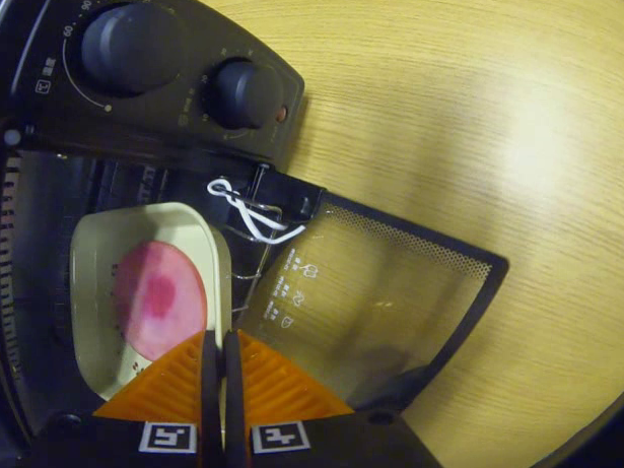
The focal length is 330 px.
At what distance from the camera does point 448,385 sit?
18.9 cm

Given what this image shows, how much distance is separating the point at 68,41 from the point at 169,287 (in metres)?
0.143

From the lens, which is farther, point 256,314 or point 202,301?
point 256,314

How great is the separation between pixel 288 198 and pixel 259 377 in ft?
0.374

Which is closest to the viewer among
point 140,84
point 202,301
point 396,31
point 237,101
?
point 140,84

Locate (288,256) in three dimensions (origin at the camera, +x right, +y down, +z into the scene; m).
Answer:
(-0.016, 0.018, 0.237)

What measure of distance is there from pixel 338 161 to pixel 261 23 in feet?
0.509

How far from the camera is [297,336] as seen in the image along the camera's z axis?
0.782 feet

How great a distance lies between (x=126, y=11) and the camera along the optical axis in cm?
7.2

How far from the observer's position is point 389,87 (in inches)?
7.56

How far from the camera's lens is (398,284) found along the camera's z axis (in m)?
0.203

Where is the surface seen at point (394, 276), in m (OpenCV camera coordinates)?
(0.053, 0.031, 0.204)

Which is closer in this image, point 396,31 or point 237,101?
point 237,101

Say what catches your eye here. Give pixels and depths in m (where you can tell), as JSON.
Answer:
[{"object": "white cord", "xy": [249, 215]}, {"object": "pale wood-grain bench", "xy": [473, 78], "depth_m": 0.165}, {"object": "cream rectangular tray", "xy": [115, 281]}, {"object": "black toaster oven", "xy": [130, 159], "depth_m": 0.115}]

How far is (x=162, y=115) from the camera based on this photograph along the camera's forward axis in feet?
0.375

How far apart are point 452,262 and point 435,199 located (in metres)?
0.043

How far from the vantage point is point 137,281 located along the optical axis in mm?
174

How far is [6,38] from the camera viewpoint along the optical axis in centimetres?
4.8
